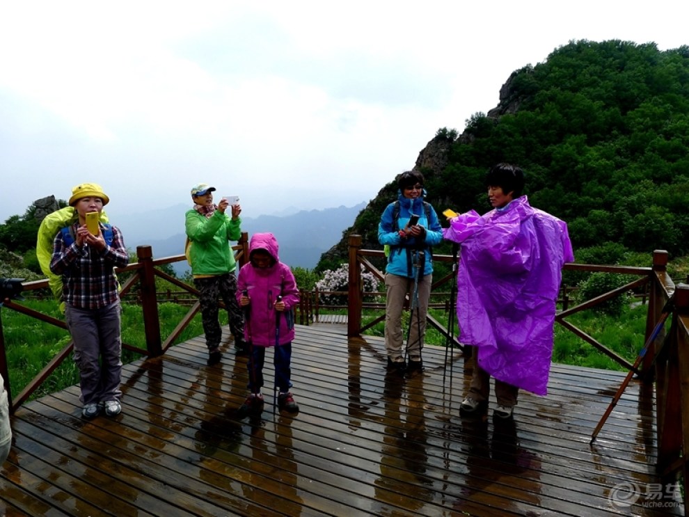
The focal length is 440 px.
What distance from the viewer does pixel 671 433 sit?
2594 mm

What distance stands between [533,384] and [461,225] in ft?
4.12

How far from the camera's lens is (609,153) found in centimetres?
3162

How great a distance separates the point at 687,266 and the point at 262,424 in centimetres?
2281

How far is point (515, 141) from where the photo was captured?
35562mm

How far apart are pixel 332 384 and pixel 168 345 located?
2163mm

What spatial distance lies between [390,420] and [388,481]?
2.60 feet

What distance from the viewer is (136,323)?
10047 millimetres

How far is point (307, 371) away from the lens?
4516 mm

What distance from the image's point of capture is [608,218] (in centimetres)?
2550

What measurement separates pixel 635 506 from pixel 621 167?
113 feet

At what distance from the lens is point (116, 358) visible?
368 centimetres

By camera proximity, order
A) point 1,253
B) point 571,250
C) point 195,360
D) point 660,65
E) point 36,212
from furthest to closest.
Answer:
point 660,65, point 36,212, point 1,253, point 195,360, point 571,250

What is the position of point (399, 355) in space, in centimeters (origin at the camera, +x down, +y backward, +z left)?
(101, -453, -57)

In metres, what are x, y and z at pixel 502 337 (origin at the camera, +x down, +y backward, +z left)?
(0.58, -3.19, -1.16)

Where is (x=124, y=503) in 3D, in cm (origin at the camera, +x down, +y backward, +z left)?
(142, -253, 128)

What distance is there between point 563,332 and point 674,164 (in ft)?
88.4

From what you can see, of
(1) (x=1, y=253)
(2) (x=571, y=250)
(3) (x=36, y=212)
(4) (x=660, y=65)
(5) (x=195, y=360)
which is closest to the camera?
(2) (x=571, y=250)

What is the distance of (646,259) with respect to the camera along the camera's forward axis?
20.3 m

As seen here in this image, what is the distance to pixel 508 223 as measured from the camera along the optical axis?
9.98ft

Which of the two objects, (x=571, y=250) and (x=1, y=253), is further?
(x=1, y=253)

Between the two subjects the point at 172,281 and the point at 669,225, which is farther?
the point at 669,225

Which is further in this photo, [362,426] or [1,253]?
[1,253]
